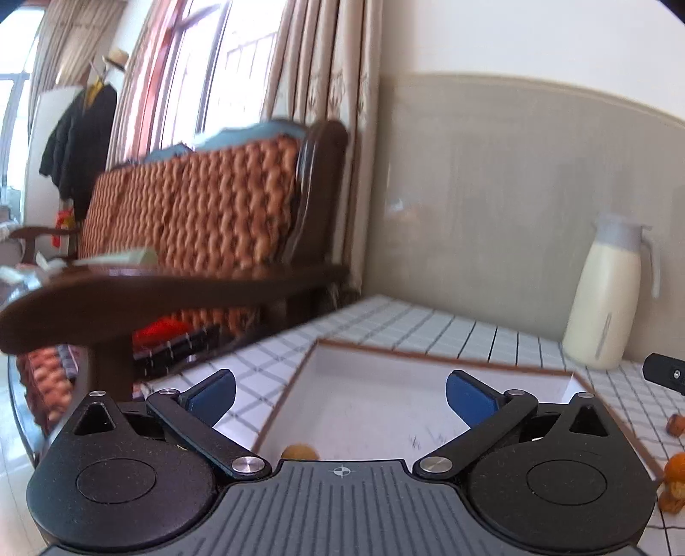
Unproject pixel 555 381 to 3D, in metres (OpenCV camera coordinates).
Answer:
(0.261, 0.105, 0.318)

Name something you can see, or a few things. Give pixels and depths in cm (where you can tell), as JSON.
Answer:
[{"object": "wooden sofa", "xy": [206, 223], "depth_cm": 74.9}, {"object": "cardboard box", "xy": [445, 368]}]

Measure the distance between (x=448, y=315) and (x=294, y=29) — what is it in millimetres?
877

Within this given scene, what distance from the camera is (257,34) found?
1.048m

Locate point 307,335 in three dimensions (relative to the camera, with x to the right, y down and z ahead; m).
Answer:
(-0.052, 0.061, 0.473)

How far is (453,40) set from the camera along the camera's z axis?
579 mm

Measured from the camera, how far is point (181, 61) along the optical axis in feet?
4.551

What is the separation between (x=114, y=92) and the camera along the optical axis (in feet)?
4.536

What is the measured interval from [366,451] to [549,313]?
543mm

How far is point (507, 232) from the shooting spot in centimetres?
60.6

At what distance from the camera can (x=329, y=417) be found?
287 mm

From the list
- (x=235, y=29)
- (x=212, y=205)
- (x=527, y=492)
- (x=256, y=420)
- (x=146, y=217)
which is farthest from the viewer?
(x=235, y=29)

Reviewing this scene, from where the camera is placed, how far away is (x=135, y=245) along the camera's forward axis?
939mm

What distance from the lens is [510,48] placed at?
0.511 meters

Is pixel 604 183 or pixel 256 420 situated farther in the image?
pixel 604 183

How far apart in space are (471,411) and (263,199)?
0.648 meters

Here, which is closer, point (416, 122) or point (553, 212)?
point (553, 212)

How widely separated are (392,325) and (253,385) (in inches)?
12.08
